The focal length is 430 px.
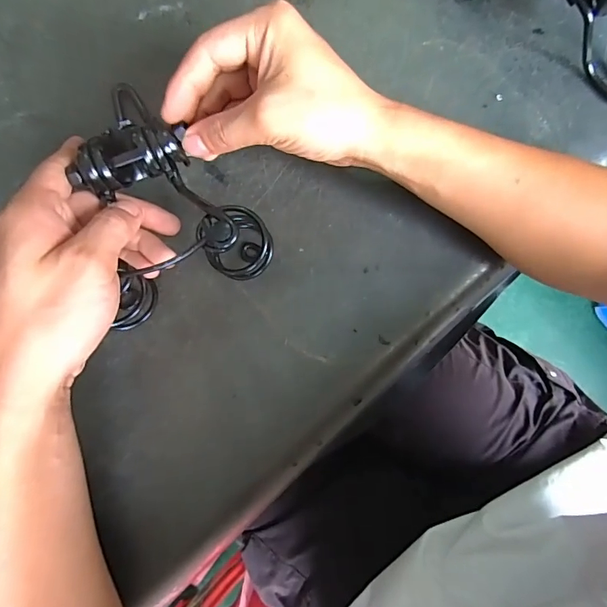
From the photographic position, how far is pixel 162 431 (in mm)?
319

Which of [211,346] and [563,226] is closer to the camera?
[563,226]

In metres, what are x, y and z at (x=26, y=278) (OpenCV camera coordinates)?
(-0.136, -0.013, 0.226)

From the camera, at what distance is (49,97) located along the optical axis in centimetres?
34.6

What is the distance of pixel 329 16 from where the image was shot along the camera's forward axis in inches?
13.37

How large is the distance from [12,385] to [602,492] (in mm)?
452

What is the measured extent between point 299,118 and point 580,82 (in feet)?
0.831

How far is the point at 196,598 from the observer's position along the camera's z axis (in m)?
0.918

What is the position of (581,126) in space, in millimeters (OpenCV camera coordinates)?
(221, -141, 319)

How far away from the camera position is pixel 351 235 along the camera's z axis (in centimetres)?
32.5

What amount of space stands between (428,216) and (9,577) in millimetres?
328

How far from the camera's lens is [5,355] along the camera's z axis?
227 mm

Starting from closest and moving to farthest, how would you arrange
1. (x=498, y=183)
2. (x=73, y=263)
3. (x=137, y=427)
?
(x=73, y=263)
(x=498, y=183)
(x=137, y=427)

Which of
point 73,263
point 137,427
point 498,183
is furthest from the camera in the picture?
point 137,427

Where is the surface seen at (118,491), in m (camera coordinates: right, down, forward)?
(-0.125, 0.128, 0.318)

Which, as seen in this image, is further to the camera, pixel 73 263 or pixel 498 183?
pixel 498 183

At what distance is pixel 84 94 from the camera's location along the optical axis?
345 millimetres

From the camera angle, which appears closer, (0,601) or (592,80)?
(0,601)

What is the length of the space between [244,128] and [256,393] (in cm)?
18.0

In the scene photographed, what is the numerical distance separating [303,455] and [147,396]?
0.119m

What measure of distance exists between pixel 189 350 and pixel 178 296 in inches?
1.60

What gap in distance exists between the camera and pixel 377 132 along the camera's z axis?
0.812 feet

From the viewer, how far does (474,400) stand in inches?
16.46
